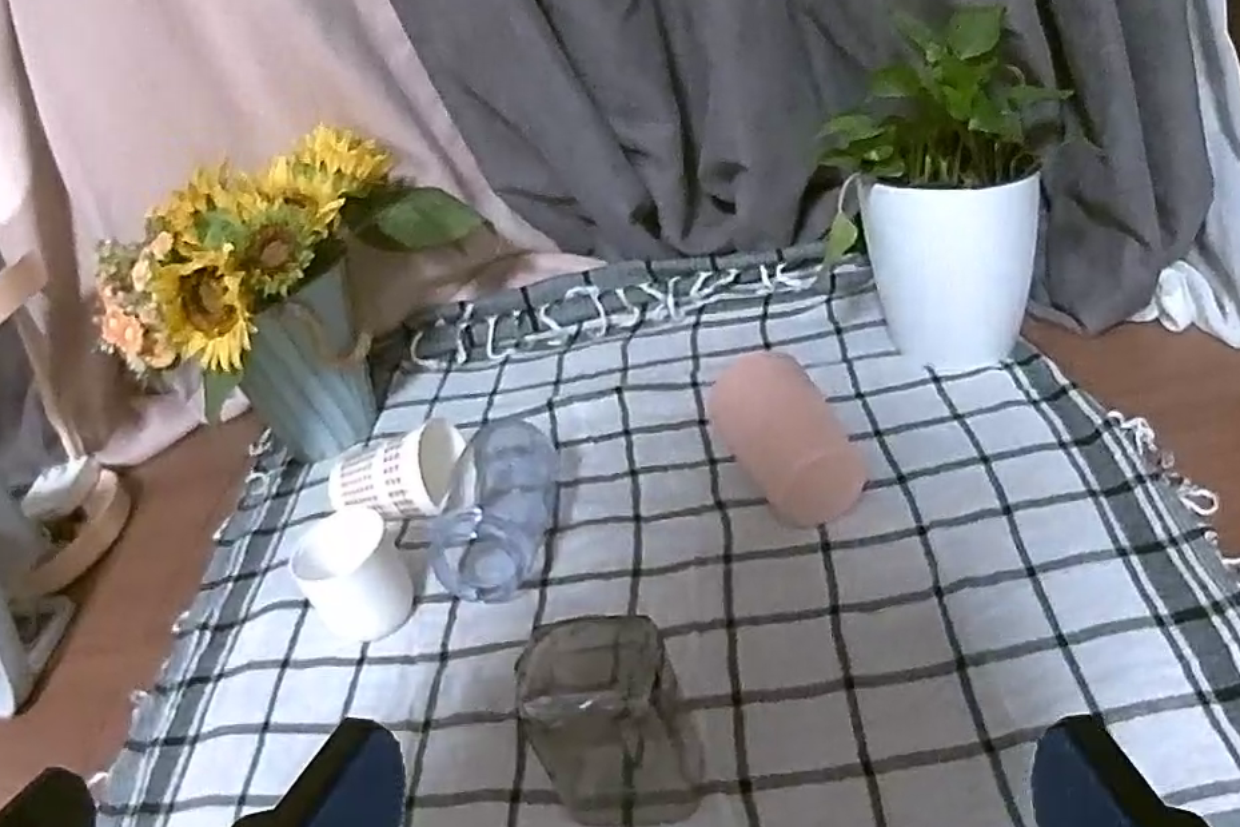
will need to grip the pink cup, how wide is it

Side to side, the width of the pink cup is about 6.4 cm.

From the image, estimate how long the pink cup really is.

Physically, the pink cup is about 12.3 cm in length.

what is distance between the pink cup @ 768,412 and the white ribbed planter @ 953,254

Measured in 3D, the distance from the pink cup @ 768,412 to the white ribbed planter @ 953,254 is 18.4 cm.

